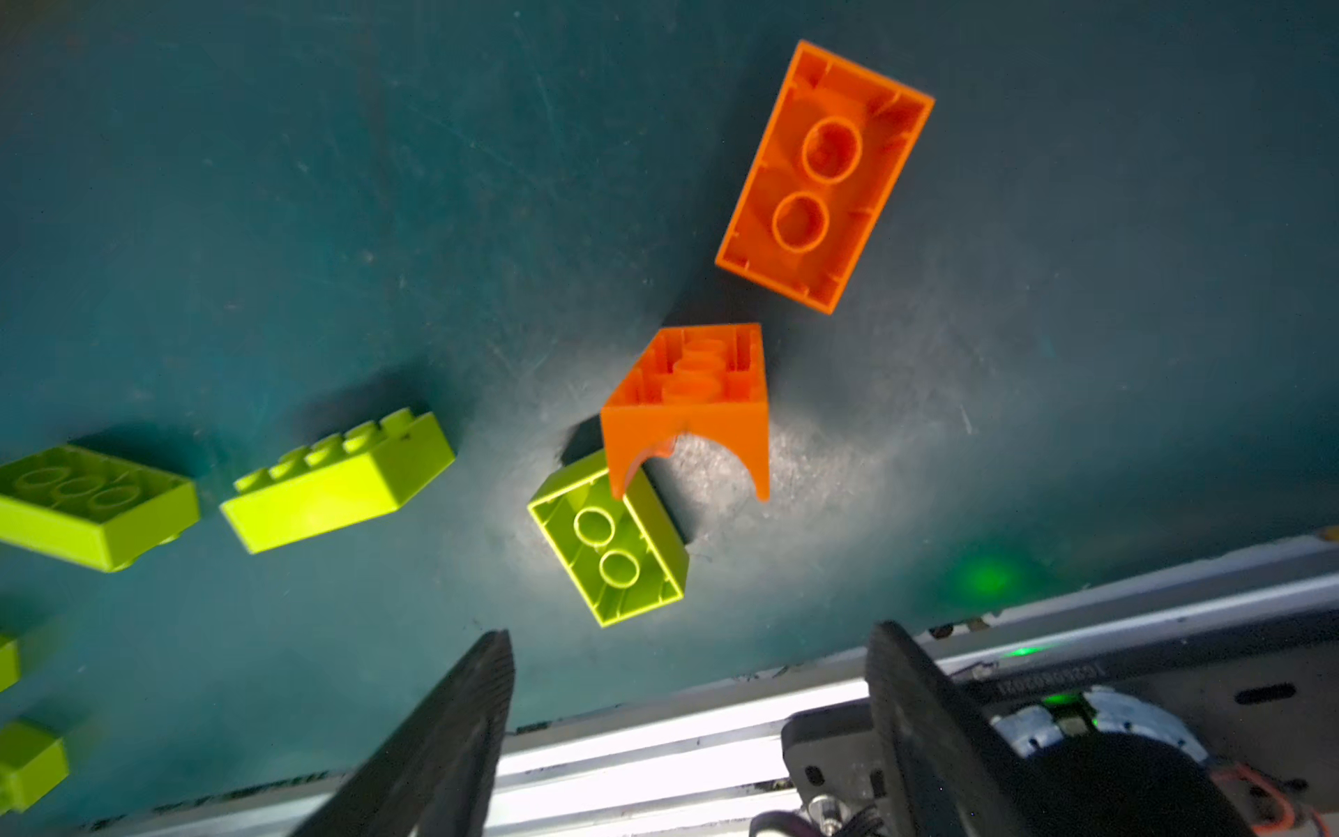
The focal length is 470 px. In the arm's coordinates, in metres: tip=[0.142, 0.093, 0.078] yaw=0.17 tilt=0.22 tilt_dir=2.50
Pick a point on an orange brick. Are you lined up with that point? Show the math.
Orange brick: pixel (848, 120)
Going straight down, the gripper lands at: (699, 475)
Error right in the picture ≈ 0.035 m
Error up in the picture ≈ 0.098 m
Picture right, in the arm's axes = (cos(yaw), sin(yaw)) = (cos(0.17), sin(0.17)) = (0.986, 0.169)
Picture up, in the arm's axes = (-sin(yaw), cos(yaw)) = (-0.169, 0.986)
Move = error right × picture right + error up × picture up = 0.035 × (0.986, 0.169) + 0.098 × (-0.169, 0.986) = (0.018, 0.103) m
Target = tip + move = (0.142, 0.093) + (0.018, 0.103) = (0.160, 0.196) m
Distance to move = √(0.018² + 0.103²) = 0.105 m
Lined up (within 0.02 m)? 0.105 ≥ 0.02, so no
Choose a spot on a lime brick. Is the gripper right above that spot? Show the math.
Lime brick: pixel (616, 542)
Going straight down, the gripper lands at: (699, 475)
Error right in the picture ≈ -0.025 m
Error up in the picture ≈ -0.014 m
Picture right, in the arm's axes = (cos(yaw), sin(yaw)) = (cos(0.17), sin(0.17)) = (0.986, 0.169)
Picture up, in the arm's axes = (-sin(yaw), cos(yaw)) = (-0.169, 0.986)
Move = error right × picture right + error up × picture up = -0.025 × (0.986, 0.169) + (-0.014) × (-0.169, 0.986) = (-0.022, -0.018) m
Target = tip + move = (0.142, 0.093) + (-0.022, -0.018) = (0.120, 0.075) m
Distance to move = √((-0.022)² + (-0.018)²) = 0.028 m
Lined up (within 0.02 m)? 0.028 ≥ 0.02, so no
